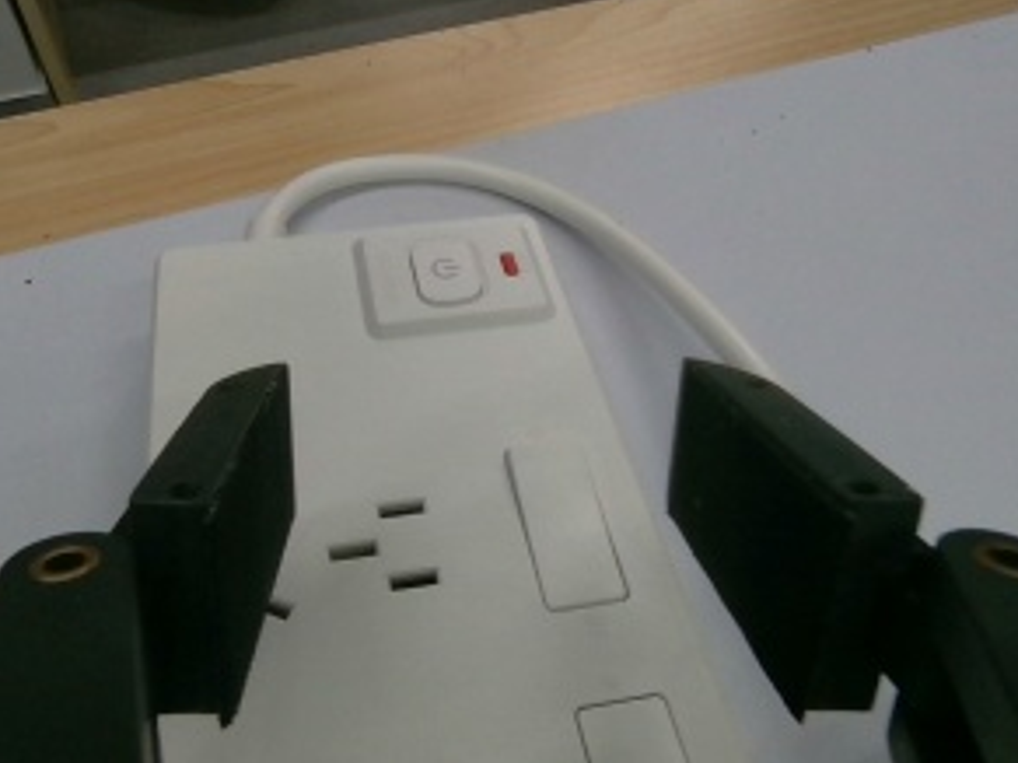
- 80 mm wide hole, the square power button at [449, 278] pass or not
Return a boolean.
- true
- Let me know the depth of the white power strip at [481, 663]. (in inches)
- 4.5 in
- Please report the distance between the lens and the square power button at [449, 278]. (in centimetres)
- 15.9 cm
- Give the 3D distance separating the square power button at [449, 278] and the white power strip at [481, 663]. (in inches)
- 3.1 in
